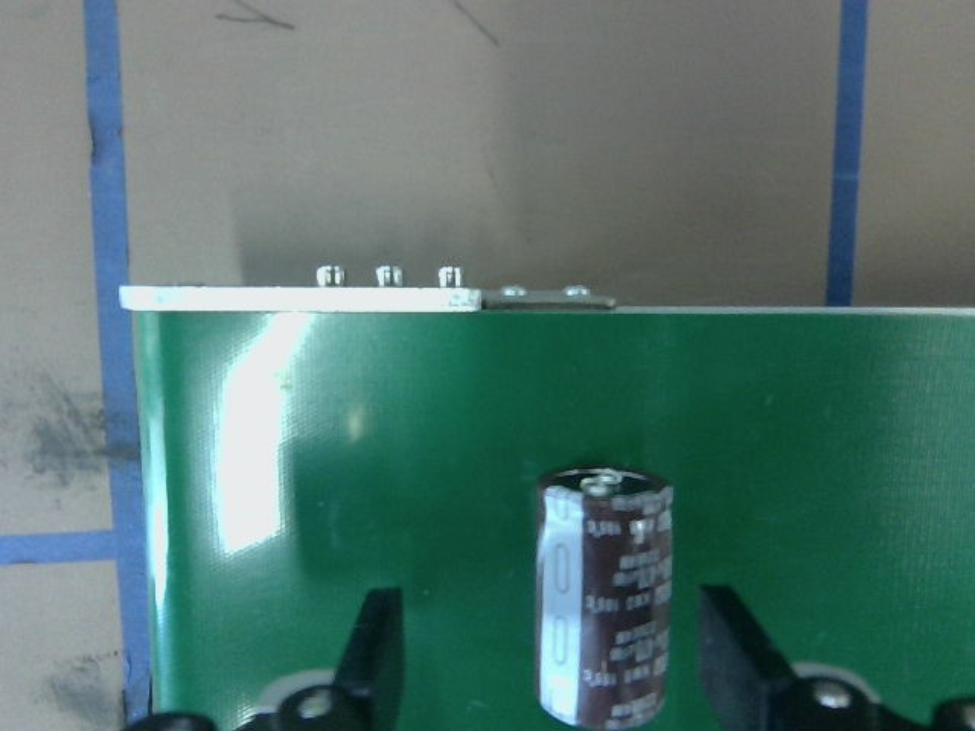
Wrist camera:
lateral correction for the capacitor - right
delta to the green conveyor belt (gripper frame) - 3.8 cm to the left, 3.6 cm up and 1.0 cm forward
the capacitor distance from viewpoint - 15.4 cm
